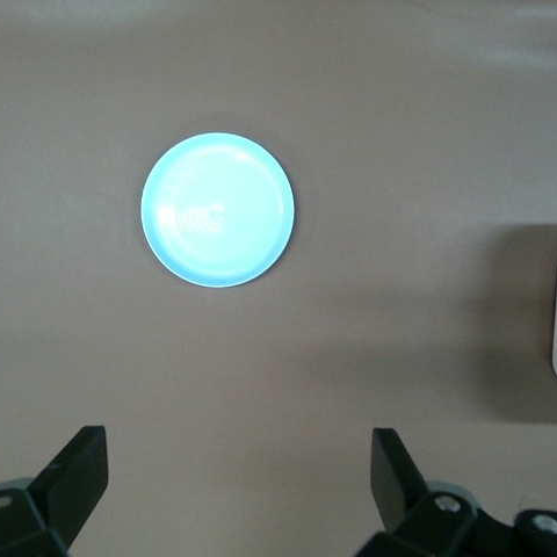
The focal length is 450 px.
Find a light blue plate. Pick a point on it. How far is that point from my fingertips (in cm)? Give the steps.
Where the fingertips would meet: pixel (238, 453), depth ≈ 16.4 cm
Light blue plate: pixel (218, 202), depth ≈ 55.2 cm
Ahead = object depth - fingertip depth = 55.2 - 16.4 = 38.8 cm
Right of the fingertips ≈ -4.9 cm
Down from the fingertips ≈ -16.1 cm
Total distance = √(ahead² + right² + down²) = √(38.8² + (-4.9)² + (-16.1)²) = 42.3 cm
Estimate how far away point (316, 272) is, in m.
0.567
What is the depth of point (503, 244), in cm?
56.4
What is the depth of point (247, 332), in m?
0.572
